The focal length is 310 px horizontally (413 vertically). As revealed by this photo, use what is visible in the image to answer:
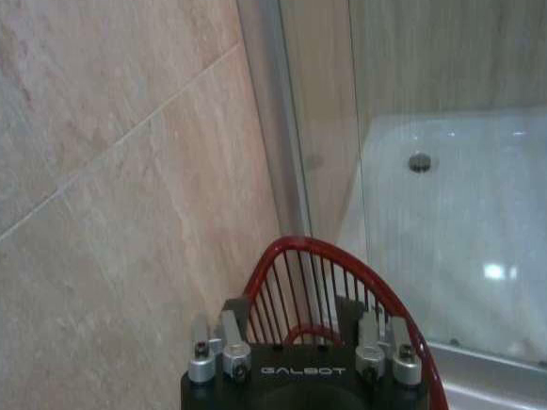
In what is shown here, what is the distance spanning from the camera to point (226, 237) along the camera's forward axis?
35.7 cm

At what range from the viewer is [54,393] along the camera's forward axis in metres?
0.196

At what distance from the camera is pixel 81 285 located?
0.683 ft

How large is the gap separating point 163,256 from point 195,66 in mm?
139

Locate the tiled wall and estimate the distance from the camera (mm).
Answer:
[95,167], 212 mm

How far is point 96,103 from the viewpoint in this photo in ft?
0.690

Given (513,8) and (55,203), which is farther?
(513,8)

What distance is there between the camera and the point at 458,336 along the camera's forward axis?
0.453m

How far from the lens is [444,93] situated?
102.7 centimetres

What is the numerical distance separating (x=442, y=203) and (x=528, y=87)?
1.385 ft

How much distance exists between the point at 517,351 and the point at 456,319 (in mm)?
83

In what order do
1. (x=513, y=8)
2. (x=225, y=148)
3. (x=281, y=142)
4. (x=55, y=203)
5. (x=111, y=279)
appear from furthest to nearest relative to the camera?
(x=513, y=8), (x=281, y=142), (x=225, y=148), (x=111, y=279), (x=55, y=203)

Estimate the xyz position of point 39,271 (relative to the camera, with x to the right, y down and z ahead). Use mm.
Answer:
(-141, 30, 185)

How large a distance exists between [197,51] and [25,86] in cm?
15.2

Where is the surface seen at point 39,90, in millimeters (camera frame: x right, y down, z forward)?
(-137, -50, 179)

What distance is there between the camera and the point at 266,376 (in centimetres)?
11.6

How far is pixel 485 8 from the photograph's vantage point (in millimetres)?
897

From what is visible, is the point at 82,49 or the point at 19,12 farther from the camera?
the point at 82,49
